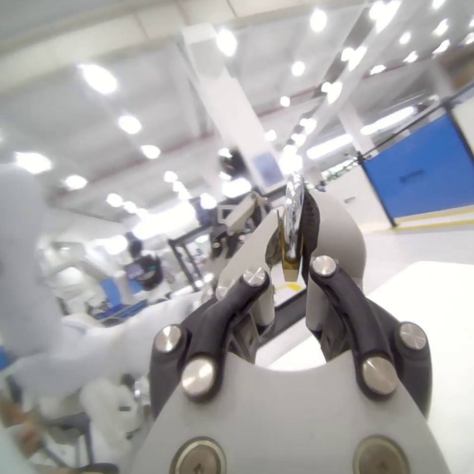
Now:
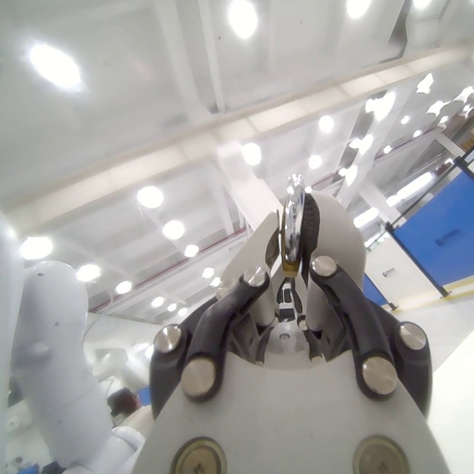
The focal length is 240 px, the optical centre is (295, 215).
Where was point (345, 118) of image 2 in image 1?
[341, 19]
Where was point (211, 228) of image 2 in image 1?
[175, 127]
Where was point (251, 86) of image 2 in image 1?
out of view
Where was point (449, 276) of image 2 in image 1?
[402, 211]
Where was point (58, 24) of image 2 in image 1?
out of view
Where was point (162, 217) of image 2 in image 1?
[116, 107]
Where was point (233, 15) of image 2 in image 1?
out of view
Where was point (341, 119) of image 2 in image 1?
[336, 21]
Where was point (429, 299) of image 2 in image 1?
[379, 228]
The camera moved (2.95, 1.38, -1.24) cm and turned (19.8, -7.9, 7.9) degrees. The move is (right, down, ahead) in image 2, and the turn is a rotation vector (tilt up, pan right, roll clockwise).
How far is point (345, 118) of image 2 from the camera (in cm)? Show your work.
In image 1: (341, 19)
Lens distortion: too large to triangulate
Depth by eye: about 417.9 cm
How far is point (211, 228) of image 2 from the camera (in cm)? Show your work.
In image 1: (175, 127)
Lens distortion: small
With the camera's turn undone = (175, 127) rotated by (-19.8, 7.9, -7.9) degrees = (215, 229)
Disparity in x = 215 - 211 = 4 px, too small to triangulate
Depth by eye: about 456.1 cm
